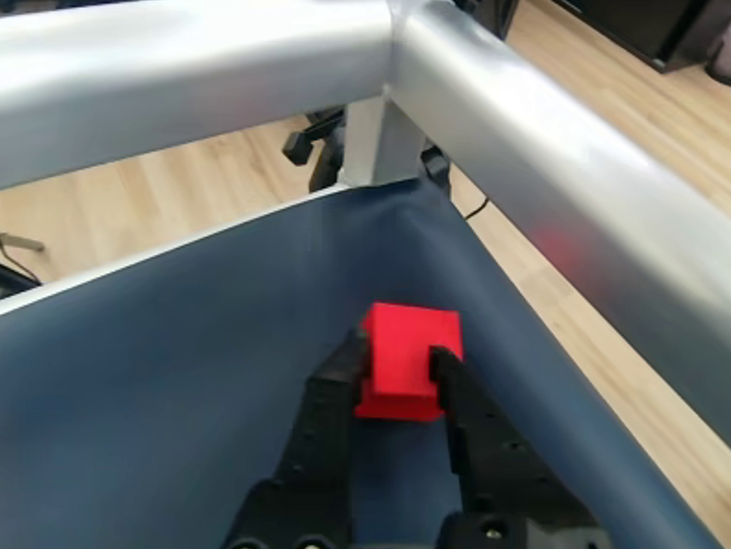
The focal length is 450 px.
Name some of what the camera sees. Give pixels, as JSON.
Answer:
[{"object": "red cube", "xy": [408, 355]}, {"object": "smooth brushed silver rail", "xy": [633, 254]}]

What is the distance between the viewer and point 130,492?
136 mm

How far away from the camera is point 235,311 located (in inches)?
6.87

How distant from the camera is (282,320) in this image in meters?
0.175

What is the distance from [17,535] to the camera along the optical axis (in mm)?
127
